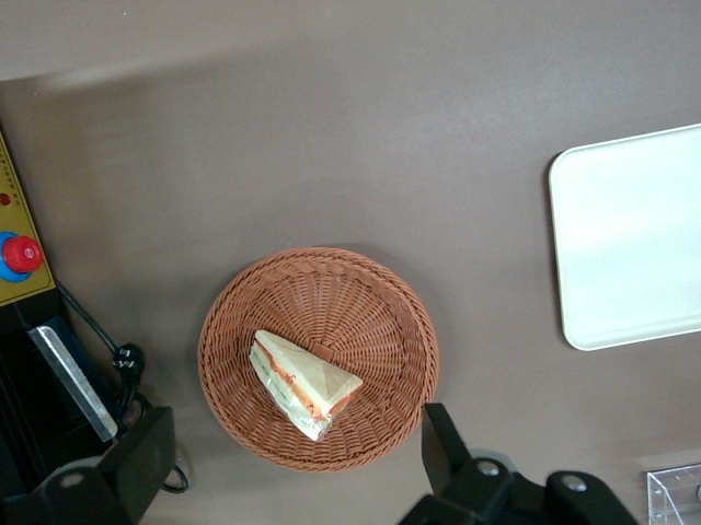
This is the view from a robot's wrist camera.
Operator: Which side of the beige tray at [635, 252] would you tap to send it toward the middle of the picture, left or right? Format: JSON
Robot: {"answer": "right"}
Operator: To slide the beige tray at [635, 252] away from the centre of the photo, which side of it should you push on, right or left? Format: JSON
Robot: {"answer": "left"}
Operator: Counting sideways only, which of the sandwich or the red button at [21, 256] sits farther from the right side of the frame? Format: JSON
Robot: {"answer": "the red button"}
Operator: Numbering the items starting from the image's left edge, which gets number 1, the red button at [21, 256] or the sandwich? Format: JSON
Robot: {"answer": "the red button"}
